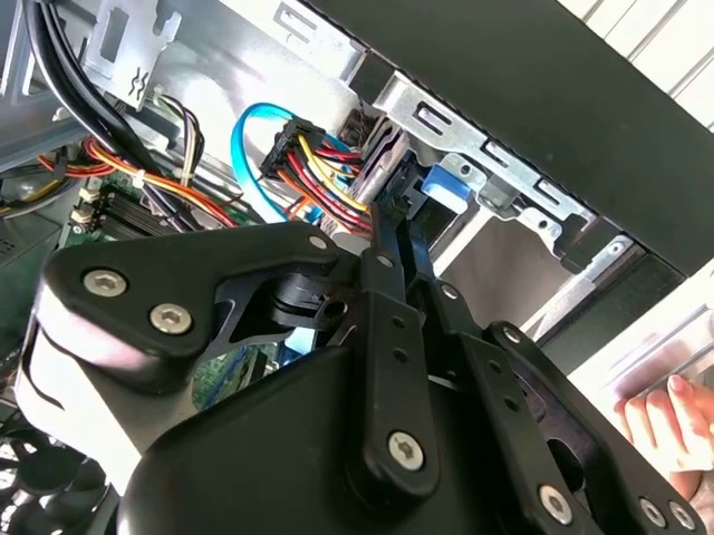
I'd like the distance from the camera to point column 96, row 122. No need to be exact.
Point column 96, row 122 sits about 20 centimeters away.
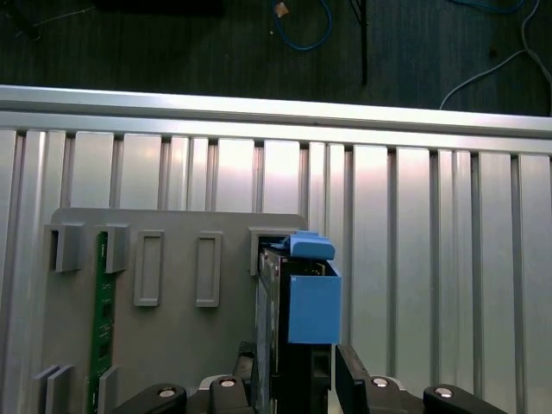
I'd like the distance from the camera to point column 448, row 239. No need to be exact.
Point column 448, row 239 sits about 30 centimeters away.
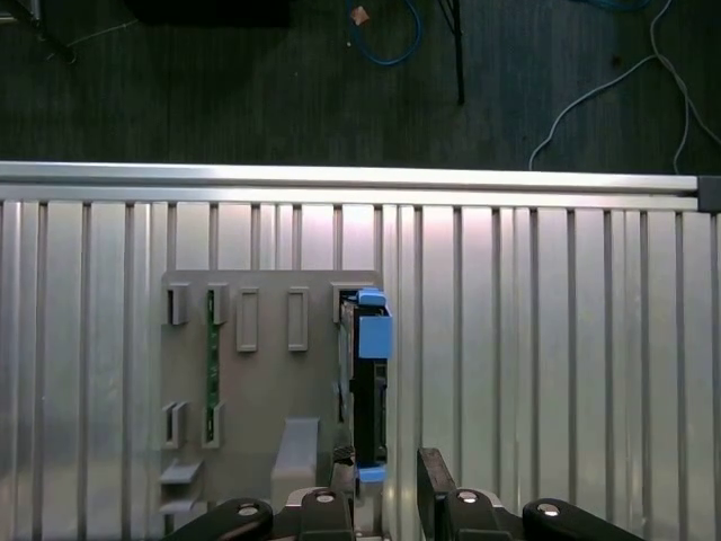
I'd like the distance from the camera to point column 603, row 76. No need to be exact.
Point column 603, row 76 sits about 135 centimeters away.
